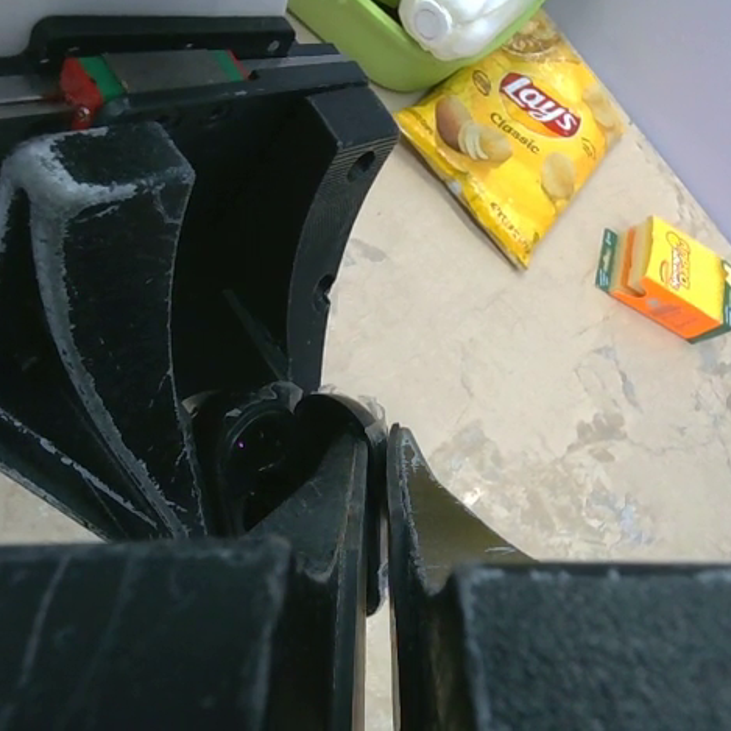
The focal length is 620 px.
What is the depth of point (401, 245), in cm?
49.8
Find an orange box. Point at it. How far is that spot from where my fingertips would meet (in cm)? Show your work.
Where the fingertips would meet: at (377, 440), depth ≈ 14.9 cm
Orange box: at (656, 270), depth ≈ 55.0 cm
Ahead = object depth - fingertip depth = 55.0 - 14.9 = 40.1 cm
Right of the fingertips ≈ 24.8 cm
Down from the fingertips ≈ -10.4 cm
Total distance = √(ahead² + right² + down²) = √(40.1² + 24.8² + (-10.4)²) = 48.3 cm
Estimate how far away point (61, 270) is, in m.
0.084
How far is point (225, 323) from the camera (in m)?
0.144
